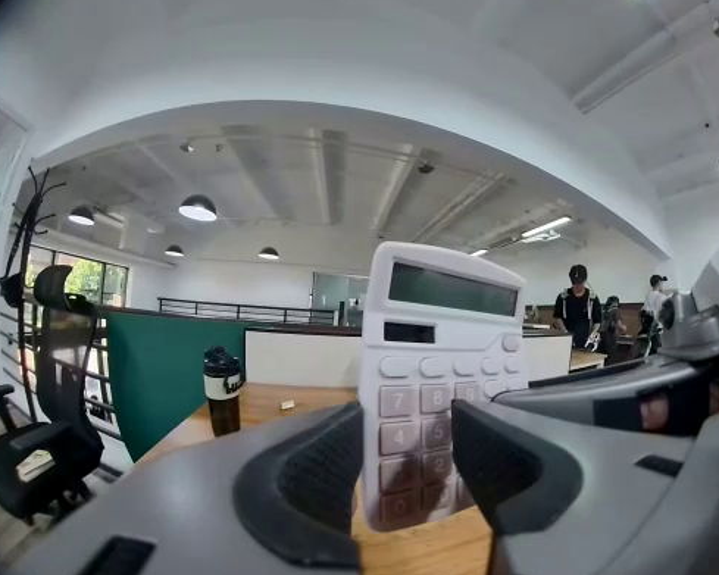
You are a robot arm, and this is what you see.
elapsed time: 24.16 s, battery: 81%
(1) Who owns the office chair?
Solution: Can't tell from the photo.
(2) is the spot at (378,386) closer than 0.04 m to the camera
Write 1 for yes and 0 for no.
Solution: 0
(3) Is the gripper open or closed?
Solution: The gripper is partly open, with a gap between its two jaws.
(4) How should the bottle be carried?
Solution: Upright, gripped around its body.
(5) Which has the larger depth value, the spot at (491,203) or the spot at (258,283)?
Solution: Probably the spot at (258,283).
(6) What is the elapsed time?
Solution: 24.16 s
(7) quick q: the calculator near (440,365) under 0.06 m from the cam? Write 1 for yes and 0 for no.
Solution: 0
